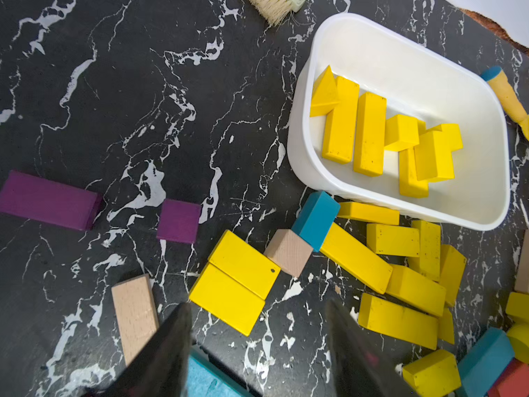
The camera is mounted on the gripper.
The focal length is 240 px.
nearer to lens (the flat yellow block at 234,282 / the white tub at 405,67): flat yellow block
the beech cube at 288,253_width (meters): 0.04
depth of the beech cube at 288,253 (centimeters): 20
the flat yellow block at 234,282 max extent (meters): 0.06
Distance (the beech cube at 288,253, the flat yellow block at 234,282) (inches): 2
